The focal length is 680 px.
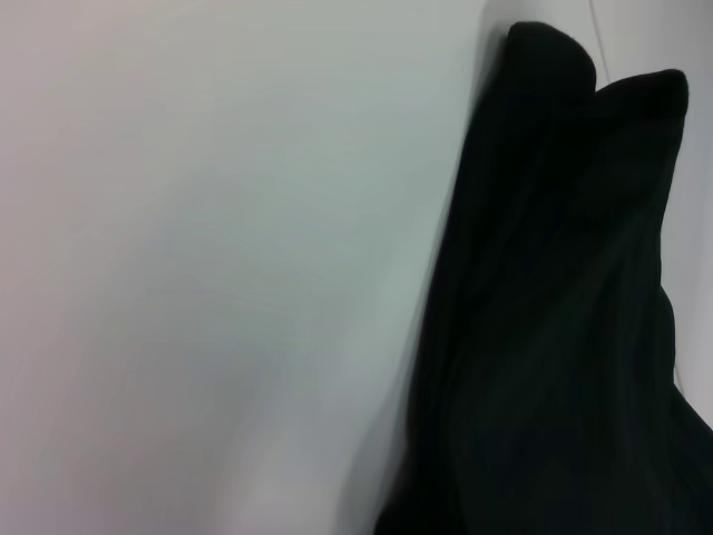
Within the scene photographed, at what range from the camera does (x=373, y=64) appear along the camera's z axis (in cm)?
22.0

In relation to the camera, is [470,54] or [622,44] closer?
[470,54]

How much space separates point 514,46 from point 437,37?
0.178 ft

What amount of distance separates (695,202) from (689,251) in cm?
6.7

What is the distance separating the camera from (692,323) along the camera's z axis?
65.4 centimetres

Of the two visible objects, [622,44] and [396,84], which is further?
[622,44]

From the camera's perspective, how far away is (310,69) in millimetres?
196

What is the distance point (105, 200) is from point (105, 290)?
0.020 m

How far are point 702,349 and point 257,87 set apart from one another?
2.179ft

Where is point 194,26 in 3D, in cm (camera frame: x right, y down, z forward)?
(-3.7, -5.8, 16.2)

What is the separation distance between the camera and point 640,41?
48.7 centimetres

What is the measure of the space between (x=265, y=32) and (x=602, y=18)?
0.296m

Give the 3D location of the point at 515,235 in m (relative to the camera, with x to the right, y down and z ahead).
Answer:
(0.069, -0.015, 0.281)

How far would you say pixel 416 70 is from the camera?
0.242 m

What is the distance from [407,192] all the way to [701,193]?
58.6cm

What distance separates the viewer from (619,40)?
0.438 metres

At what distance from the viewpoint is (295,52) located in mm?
190

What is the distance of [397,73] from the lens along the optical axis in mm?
232

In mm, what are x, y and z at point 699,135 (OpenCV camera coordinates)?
(361, -141, 708)

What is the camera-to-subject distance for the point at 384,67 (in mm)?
225
